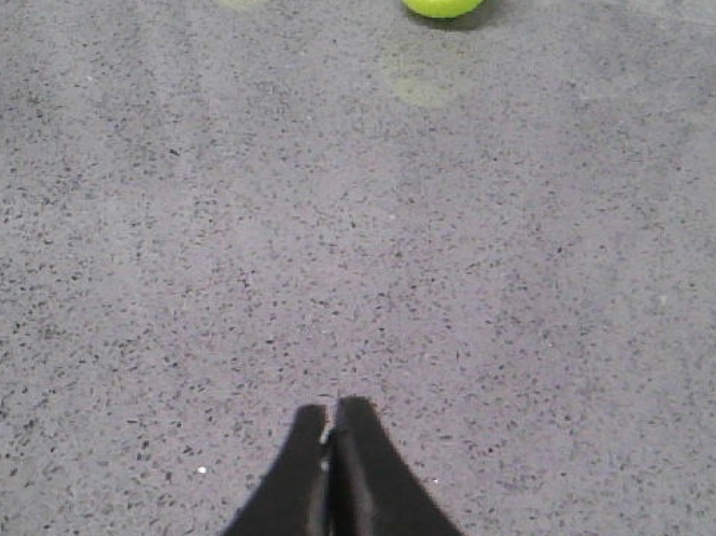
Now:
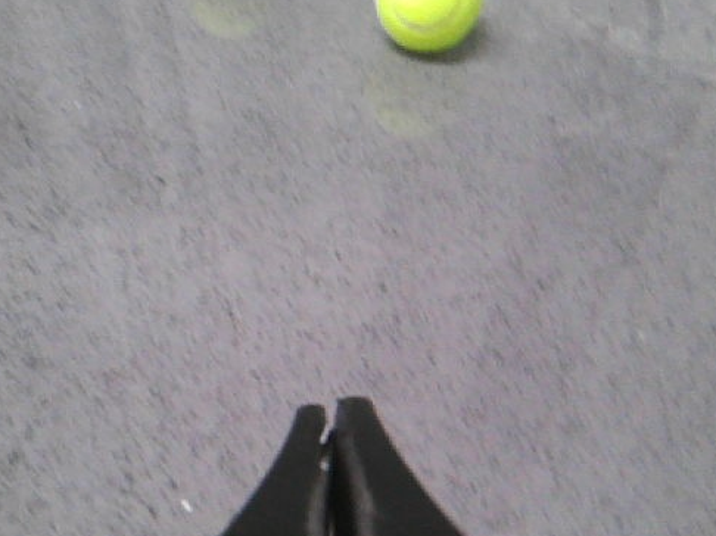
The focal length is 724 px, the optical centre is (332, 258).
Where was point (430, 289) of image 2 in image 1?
[446, 256]
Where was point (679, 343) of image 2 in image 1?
[703, 307]
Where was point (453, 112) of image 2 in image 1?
[469, 79]
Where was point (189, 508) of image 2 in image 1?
[205, 472]
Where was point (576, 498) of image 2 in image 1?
[597, 462]
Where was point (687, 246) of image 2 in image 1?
[711, 210]
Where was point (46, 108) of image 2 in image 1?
[58, 82]
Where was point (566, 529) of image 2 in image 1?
[586, 493]
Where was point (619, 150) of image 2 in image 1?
[641, 114]
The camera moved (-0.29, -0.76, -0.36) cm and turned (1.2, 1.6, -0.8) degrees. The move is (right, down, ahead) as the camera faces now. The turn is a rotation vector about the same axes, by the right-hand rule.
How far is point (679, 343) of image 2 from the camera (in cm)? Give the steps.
Same point in image 1: (703, 307)
Lens distortion: small
With the camera's turn undone = (703, 307) rotated by (-1.2, -1.6, 0.8) degrees = (678, 326)
Parallax in y = 326 - 343 = -17 px
Pixels from centre = 326 - 258 = 68 px
Depth = (focal length * move down - pixels from centre * move ahead) / parallax = (724 * (-0.76) - 68 * (-0.36)) / (-17) = (-550.24 - (-24.48)) / (-17) = -525.76 / (-17) = 30.9 cm
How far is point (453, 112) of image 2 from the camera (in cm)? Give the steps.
Same point in image 1: (469, 79)
Lens distortion: small
With the camera's turn undone = (469, 79) rotated by (-1.2, -1.6, 0.8) degrees = (450, 98)
Parallax in y = 98 - 112 = -14 px
Pixels from centre = 98 - 258 = -160 px
Depth = (focal length * move down - pixels from centre * move ahead) / parallax = (724 * (-0.76) - (-160) * (-0.36)) / (-14) = (-550.24 - 57.6) / (-14) = -607.84 / (-14) = 43.4 cm
